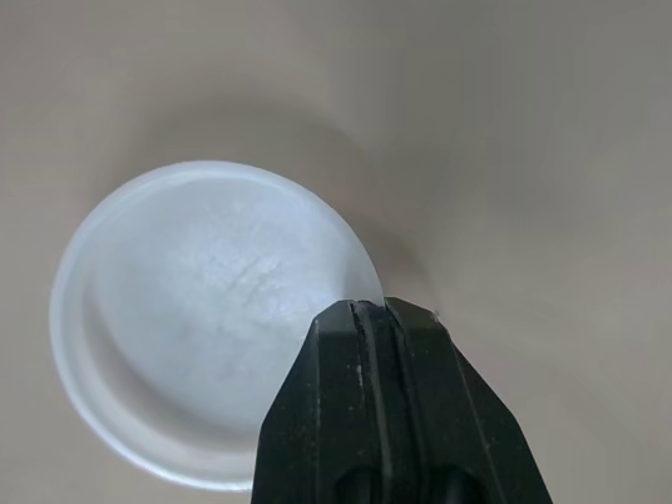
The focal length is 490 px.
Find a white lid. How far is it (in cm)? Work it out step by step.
Location: (194, 306)
Endpoints: (104, 441), (290, 181)
Apparent size = √((290 − 104)² + (441 − 181)²) = 320 px
Real size ≈ 6.6 cm
Distance from the camera = focal length × real size ÷ apparent size = 490 × 6.6 ÷ 320 = 10.1 cm
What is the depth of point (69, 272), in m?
0.099
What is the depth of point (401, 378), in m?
0.067
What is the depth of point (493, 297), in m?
0.108
